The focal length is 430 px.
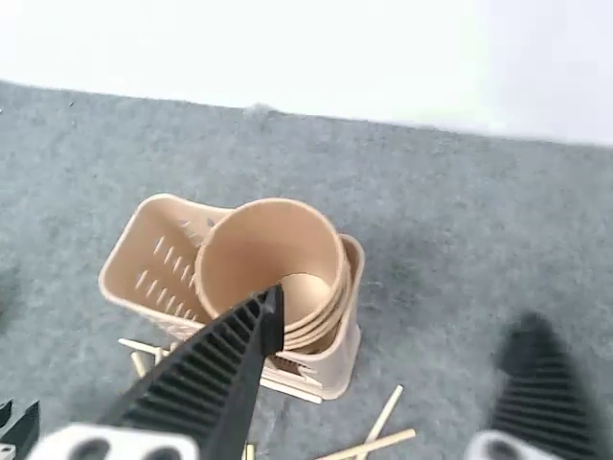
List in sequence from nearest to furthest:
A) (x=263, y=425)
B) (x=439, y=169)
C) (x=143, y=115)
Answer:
1. (x=263, y=425)
2. (x=439, y=169)
3. (x=143, y=115)

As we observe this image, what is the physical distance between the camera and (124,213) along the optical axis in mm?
482

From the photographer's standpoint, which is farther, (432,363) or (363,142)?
(363,142)

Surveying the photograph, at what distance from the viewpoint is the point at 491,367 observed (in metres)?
0.354

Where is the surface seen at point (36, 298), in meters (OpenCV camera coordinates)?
(-0.273, 0.075, 0.448)

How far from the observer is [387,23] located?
1.308ft

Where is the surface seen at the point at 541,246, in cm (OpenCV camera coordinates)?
(21.6, 1.9, 39.5)

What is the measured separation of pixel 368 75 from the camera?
1.487 ft

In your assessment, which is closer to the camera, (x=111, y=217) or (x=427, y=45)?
(x=427, y=45)

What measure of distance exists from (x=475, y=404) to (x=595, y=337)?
113 mm

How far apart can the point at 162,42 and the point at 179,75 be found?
0.144 ft

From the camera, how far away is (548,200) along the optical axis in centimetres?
41.5

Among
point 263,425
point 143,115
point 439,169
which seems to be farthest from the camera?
point 143,115

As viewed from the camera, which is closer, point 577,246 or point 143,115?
point 577,246

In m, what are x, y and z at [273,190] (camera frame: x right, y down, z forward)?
(-0.032, -0.038, 0.469)

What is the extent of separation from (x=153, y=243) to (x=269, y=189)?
17.9 centimetres

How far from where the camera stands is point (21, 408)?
39.3 cm

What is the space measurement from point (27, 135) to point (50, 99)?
6.2 centimetres

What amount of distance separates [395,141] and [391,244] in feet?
0.412

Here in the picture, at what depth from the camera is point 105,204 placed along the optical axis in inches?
19.38

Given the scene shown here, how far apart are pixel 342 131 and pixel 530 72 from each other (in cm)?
19.1

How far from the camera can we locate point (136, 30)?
47.8cm

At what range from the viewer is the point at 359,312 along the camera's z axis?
1.284 feet
